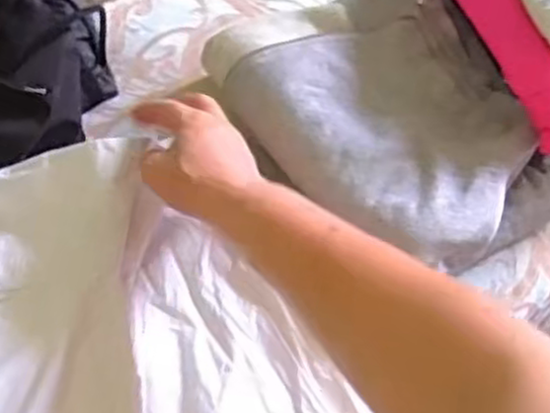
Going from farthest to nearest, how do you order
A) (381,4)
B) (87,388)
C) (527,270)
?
(381,4)
(527,270)
(87,388)

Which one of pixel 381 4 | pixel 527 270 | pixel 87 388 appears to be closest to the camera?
pixel 87 388

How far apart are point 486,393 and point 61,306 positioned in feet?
1.096

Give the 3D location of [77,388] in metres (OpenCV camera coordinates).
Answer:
(-0.139, 0.130, 0.512)

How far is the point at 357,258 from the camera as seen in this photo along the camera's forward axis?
0.410 meters

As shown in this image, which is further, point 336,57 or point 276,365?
point 336,57

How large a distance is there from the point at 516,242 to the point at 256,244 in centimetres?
26.8

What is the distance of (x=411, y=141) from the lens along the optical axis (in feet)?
1.963

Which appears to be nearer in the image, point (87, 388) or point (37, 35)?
point (87, 388)

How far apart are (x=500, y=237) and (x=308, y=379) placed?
20.4 cm

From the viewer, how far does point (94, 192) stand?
0.563 m

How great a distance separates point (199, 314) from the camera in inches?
22.74

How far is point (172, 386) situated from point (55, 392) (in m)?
0.083

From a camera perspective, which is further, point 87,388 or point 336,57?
point 336,57

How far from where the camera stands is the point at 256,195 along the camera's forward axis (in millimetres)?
467

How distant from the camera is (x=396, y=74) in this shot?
64.9 centimetres

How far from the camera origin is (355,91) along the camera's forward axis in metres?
0.634

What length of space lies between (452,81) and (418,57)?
0.039 m

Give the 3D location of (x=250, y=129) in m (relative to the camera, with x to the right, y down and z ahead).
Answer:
(-0.020, -0.066, 0.653)

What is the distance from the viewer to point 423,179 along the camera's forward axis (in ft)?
1.865

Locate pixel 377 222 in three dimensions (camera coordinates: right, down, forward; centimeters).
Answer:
(8.0, 1.3, 55.4)

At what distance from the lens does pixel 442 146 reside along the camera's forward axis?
0.594 m
